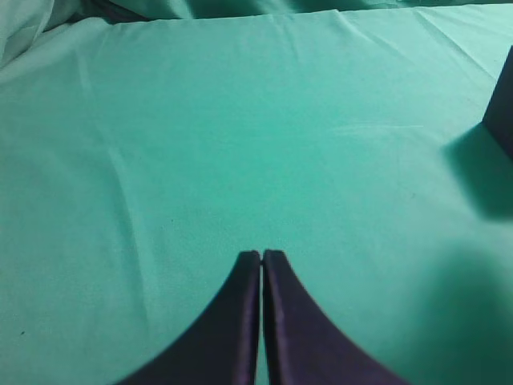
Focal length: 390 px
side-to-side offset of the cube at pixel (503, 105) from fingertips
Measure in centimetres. 21.2 cm right
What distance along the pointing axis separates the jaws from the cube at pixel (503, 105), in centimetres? 24.8 cm
